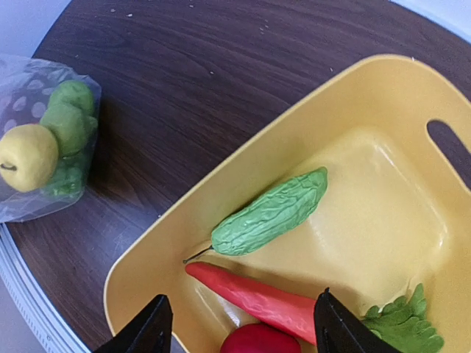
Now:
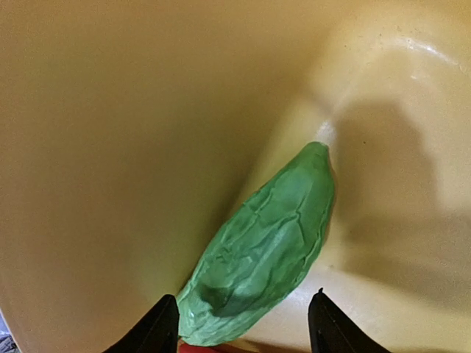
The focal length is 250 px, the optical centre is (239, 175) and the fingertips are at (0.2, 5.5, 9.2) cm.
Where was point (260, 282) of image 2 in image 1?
[294, 210]
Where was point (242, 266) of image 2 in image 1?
[289, 201]
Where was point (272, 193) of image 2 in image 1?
[309, 177]
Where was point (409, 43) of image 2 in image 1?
[375, 146]
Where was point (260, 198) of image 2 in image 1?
[302, 177]
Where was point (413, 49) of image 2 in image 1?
[376, 149]
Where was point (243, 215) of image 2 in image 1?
[293, 182]
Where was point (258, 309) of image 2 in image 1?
[283, 227]
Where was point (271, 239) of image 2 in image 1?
[305, 194]
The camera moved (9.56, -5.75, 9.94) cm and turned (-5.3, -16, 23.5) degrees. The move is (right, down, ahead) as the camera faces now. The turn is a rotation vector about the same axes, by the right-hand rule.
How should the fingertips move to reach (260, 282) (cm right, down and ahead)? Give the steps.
In image 1: (294, 210)
Lens distortion: small
With the camera's turn undone = (294, 210) rotated by (5.3, 16, -23.5) degrees = (378, 147)
Shift in y = 147 − 282 = -135 px
Pixels from centre = 147 − 175 = -28 px
Depth = (focal length × move down − pixels from centre × move ahead) / shift = (250 × (-5.75) − (-28) × 9.94) / (-135) = (-1437.5 − (-278.32)) / (-135) = -1159.18 / (-135) = 8.6 cm
Right of the camera ≈ 0.8 cm
Down from the camera ≈ 4.0 cm
Offset = (right, down, depth) − fingertips = (0.8, 4.0, 8.6) − (0.2, 5.5, 9.2) = (0.6, -1.5, -0.6) cm
Between the fingers? maybe
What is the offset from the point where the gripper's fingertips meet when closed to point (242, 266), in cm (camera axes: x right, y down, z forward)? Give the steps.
In image 1: (289, 201)
Lens distortion: small
With the camera's turn undone = (289, 201) rotated by (5.3, 16, -23.5) degrees = (368, 140)
Shift in x = 368 − 242 = 126 px
Pixels from centre = 368 − 239 = 129 px
Depth = (focal length × move right − pixels from centre × move ahead) / shift = (250 × 9.56 − 129 × 9.94) / 126 = (2390 − 1282.26) / 126 = 1107.74 / 126 = 8.8 cm
Right of the camera ≈ 0.1 cm
Down from the camera ≈ 3.4 cm
Offset = (right, down, depth) − fingertips = (0.1, 3.4, 8.8) − (0.2, 5.5, 9.2) = (-0.1, -2.1, -0.4) cm
Between the fingers? no
